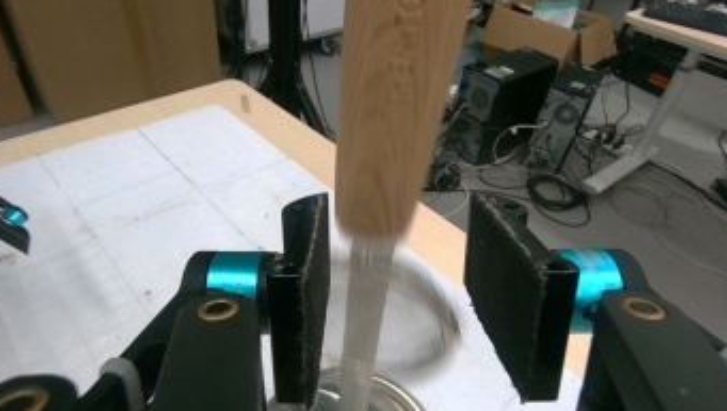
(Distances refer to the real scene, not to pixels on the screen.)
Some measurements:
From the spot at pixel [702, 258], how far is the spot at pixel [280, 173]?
148 cm
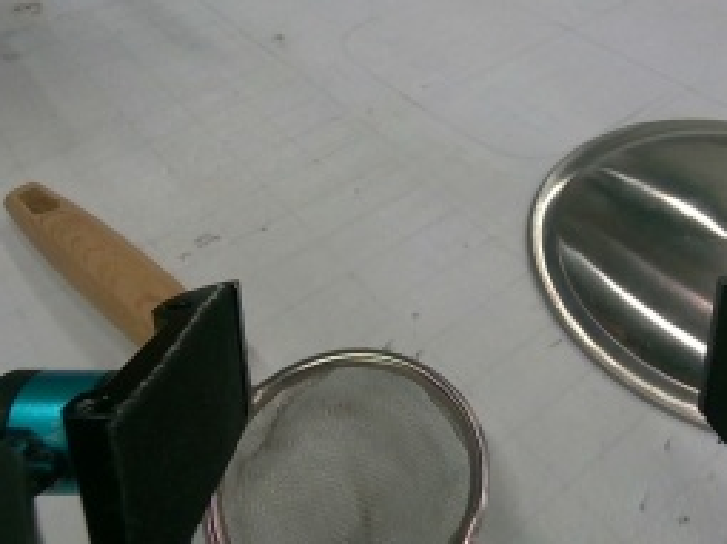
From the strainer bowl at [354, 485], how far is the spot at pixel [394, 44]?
23 cm
